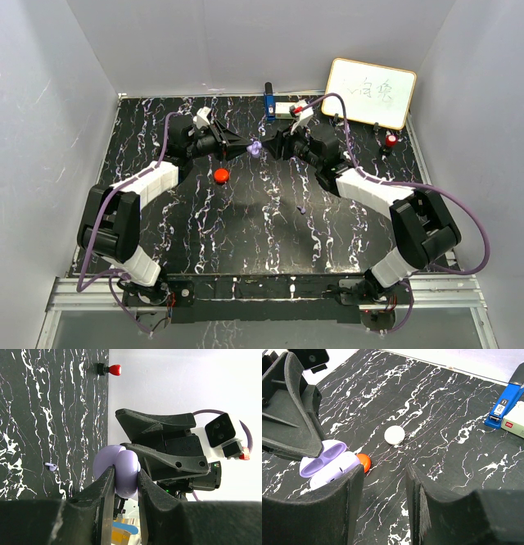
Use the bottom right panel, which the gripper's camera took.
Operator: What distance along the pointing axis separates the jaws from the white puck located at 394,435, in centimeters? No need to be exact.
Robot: 19 centimeters
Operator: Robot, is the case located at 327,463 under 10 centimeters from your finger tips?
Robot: yep
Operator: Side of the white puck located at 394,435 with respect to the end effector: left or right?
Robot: right
